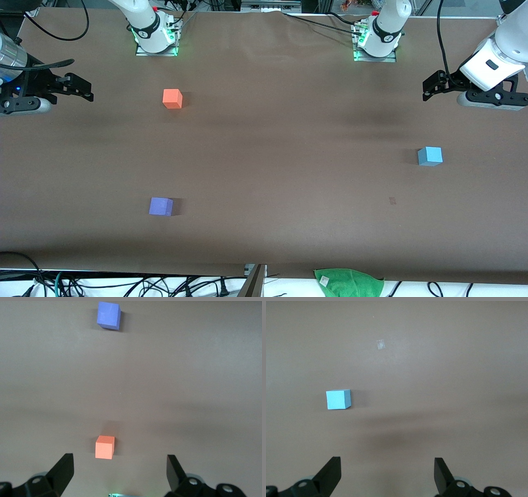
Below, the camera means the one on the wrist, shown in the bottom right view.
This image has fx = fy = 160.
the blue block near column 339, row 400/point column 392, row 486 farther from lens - point column 392, row 486
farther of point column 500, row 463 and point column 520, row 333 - point column 500, row 463
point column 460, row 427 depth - 58.5 cm
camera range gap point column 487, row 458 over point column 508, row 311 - 9.3 cm
